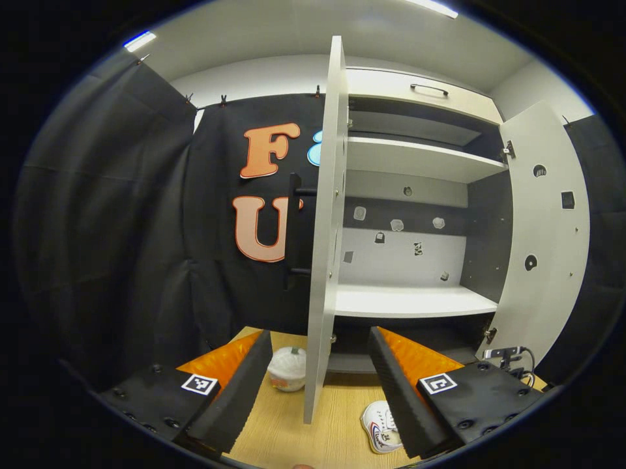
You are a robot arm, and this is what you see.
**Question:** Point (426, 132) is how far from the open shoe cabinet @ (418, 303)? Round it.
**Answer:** 0.64 meters

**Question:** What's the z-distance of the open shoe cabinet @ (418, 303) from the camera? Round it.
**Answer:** 0.47 meters

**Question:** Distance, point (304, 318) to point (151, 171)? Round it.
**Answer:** 1.00 meters

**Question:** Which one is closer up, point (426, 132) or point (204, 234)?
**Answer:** Point (426, 132)

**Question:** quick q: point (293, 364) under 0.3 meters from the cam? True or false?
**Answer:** False

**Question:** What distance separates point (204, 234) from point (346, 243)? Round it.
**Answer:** 0.66 meters

